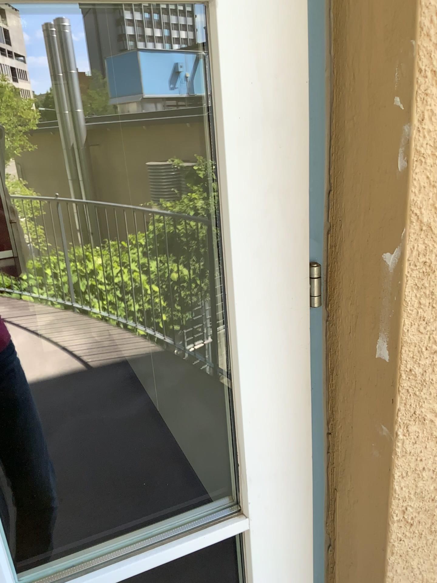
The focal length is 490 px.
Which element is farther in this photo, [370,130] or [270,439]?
[270,439]

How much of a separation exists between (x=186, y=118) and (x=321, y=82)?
37.7 inches

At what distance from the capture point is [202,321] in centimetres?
183

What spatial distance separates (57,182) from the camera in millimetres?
3223

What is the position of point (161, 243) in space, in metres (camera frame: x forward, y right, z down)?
(1.86, -0.21, -0.16)

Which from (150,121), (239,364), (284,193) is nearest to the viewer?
(284,193)

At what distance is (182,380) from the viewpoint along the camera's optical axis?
2.10 meters

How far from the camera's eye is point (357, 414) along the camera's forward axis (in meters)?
0.75

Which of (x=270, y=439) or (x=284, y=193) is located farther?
(x=270, y=439)

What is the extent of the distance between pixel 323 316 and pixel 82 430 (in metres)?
2.21

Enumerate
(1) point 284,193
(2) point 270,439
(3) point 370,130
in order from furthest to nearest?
1. (2) point 270,439
2. (1) point 284,193
3. (3) point 370,130

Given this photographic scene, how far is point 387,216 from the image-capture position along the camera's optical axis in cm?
61

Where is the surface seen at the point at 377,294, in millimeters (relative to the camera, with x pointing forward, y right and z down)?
(653, 215, 12)

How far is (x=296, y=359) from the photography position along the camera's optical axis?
0.76 m

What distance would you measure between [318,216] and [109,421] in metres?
2.27

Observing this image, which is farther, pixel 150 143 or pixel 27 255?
pixel 150 143

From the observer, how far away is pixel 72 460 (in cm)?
243

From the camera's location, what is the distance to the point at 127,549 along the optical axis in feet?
2.53

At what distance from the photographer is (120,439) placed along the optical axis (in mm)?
2535

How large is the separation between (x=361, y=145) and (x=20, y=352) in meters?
1.47

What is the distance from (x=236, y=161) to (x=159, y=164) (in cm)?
127

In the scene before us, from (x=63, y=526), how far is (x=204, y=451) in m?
0.65

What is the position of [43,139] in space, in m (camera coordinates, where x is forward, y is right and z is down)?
(3.13, -1.12, -0.94)
